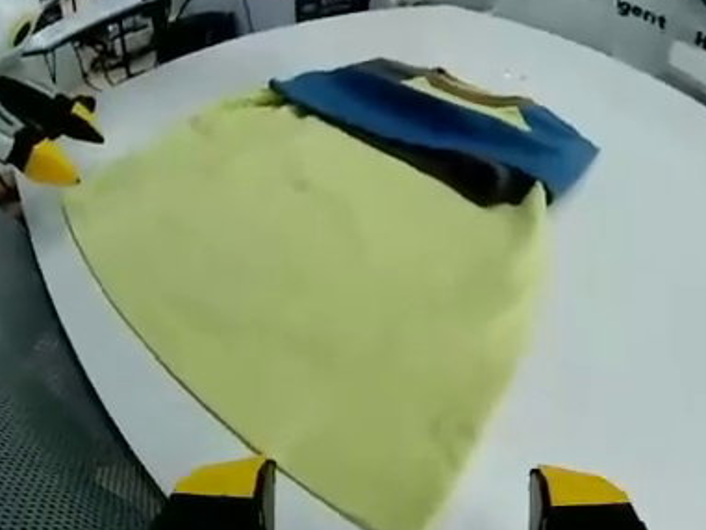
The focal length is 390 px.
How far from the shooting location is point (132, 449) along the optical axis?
0.142 meters

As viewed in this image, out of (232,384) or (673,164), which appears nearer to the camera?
(232,384)

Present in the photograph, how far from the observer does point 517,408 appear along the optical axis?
0.512ft

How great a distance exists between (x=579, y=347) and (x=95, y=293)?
0.281 metres

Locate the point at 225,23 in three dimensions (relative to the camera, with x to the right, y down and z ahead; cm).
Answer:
(-86.9, -158.4, 211.7)

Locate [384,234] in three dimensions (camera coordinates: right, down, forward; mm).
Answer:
(19, -18, 233)

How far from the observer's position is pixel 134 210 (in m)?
0.256

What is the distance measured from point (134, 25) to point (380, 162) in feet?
15.150

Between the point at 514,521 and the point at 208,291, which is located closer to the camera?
the point at 514,521

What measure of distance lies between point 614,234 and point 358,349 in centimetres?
21.1

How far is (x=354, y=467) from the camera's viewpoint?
5.48 inches

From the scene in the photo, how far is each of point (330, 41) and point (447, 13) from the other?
51.2cm

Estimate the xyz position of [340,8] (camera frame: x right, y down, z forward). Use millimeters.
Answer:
(-118, -1587, 2046)

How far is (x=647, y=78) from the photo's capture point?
2.236 ft

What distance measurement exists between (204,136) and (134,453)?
27.5 centimetres

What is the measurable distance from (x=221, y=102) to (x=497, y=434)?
0.379 m

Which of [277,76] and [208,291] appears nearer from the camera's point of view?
[208,291]

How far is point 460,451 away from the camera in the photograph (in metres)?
0.142

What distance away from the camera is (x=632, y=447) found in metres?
0.136

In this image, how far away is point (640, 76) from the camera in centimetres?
67.6

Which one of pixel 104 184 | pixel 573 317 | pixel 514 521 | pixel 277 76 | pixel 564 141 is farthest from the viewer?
pixel 277 76

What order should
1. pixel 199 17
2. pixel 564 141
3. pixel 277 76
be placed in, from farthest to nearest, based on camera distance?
pixel 199 17 > pixel 277 76 > pixel 564 141

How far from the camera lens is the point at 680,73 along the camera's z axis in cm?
127.7
